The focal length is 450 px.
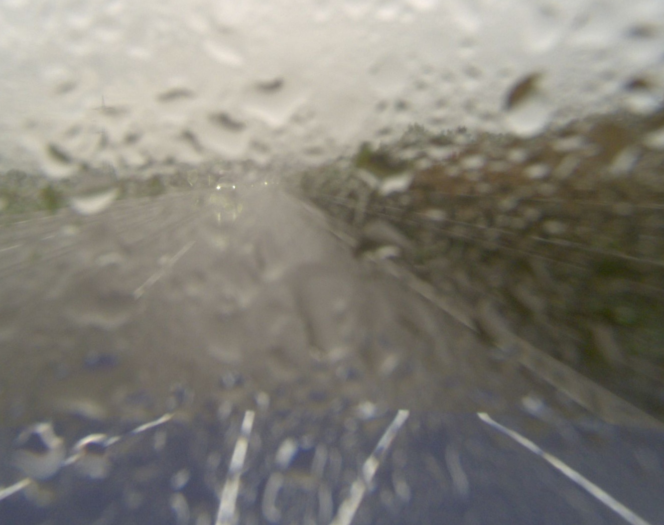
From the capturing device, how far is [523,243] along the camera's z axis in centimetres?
817

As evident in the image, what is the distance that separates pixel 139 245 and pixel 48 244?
8.51 ft

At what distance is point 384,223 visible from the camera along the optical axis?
12.8 metres

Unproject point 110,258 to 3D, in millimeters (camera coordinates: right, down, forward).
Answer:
(-4788, -40, 9153)

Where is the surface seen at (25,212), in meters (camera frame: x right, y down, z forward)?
(-17.97, -2.69, 23.62)

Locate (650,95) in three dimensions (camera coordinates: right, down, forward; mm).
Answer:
(23649, -13005, 37790)

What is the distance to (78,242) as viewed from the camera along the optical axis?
11.5 metres

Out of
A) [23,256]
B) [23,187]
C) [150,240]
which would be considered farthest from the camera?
[23,187]

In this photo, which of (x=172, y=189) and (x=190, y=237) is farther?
(x=172, y=189)

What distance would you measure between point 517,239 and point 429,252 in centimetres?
378

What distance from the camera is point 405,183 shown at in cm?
1304

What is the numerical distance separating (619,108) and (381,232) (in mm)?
37281

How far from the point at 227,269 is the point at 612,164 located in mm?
5792

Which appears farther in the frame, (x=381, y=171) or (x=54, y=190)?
(x=54, y=190)

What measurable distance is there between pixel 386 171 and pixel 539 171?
597 centimetres

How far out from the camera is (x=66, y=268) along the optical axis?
828 cm

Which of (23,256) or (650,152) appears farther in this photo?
(23,256)

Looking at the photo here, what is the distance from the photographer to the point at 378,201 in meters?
13.5

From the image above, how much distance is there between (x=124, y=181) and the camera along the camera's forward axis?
52.8 m

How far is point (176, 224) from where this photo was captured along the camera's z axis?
16201 mm

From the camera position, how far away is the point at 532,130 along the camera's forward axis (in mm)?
55215

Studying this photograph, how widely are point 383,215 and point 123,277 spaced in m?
6.78

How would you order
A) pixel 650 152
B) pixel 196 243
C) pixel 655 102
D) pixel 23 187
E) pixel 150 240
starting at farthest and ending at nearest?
pixel 655 102 > pixel 23 187 > pixel 150 240 > pixel 196 243 > pixel 650 152
